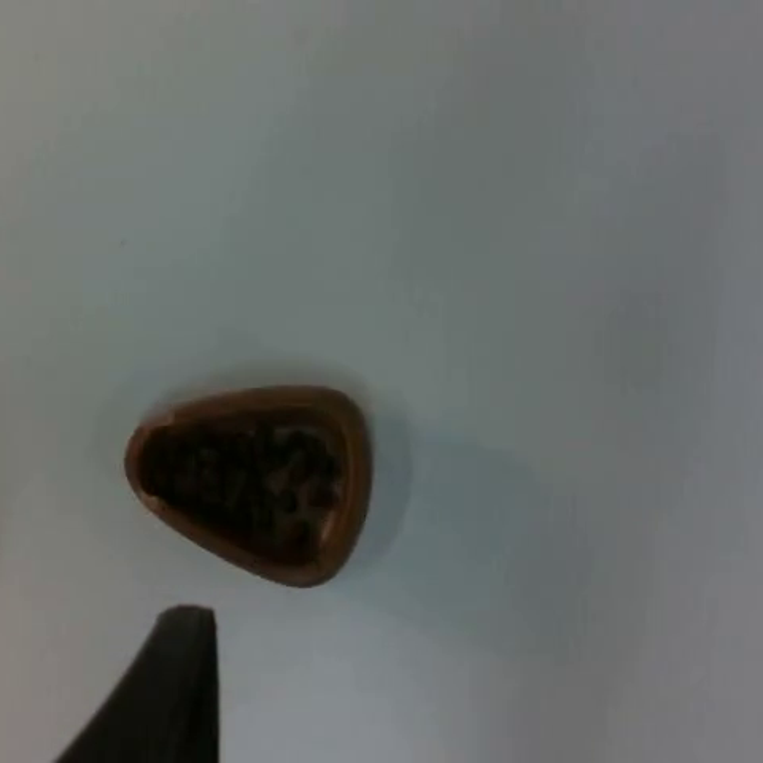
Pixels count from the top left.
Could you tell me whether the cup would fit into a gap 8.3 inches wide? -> yes
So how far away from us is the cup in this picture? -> Depth: 14.8 inches.
